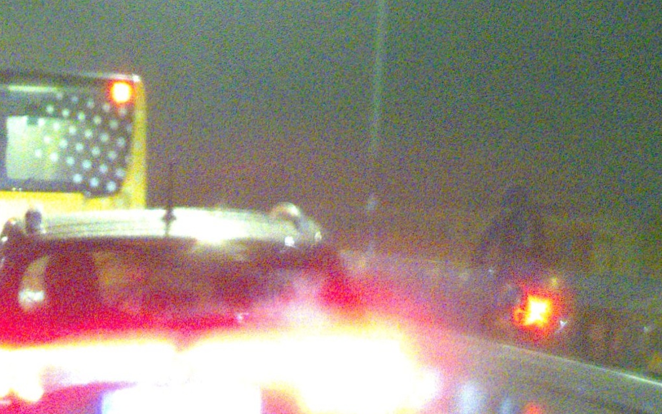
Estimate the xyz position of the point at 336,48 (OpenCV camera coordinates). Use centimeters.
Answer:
(2, -50, 723)

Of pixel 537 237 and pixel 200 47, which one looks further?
pixel 537 237

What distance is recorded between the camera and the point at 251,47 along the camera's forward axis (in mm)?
7153

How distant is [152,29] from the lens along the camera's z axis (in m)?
7.09

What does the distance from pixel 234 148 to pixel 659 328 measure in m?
14.2

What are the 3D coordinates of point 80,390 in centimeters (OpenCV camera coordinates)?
(-79, 57, 700)

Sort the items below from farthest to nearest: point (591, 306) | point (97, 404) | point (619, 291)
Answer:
1. point (619, 291)
2. point (591, 306)
3. point (97, 404)

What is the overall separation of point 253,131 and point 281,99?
14 centimetres

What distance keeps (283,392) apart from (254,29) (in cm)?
115

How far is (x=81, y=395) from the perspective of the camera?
698 cm

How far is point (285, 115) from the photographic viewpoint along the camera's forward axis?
7.16 metres

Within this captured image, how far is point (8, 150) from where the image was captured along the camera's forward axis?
22.8m

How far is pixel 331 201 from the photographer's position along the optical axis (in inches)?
283

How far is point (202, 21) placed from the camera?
7149mm

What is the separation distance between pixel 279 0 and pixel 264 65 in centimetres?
30

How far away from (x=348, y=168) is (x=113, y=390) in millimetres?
1031

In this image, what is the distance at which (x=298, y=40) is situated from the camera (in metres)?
7.09

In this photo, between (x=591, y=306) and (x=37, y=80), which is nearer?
(x=591, y=306)

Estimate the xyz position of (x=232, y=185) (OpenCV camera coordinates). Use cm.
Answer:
(-31, -7, 713)

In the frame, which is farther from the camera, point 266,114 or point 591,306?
point 591,306

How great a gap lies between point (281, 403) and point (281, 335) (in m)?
0.22

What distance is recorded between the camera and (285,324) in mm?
7121

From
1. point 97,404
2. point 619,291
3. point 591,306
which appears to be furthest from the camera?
point 619,291
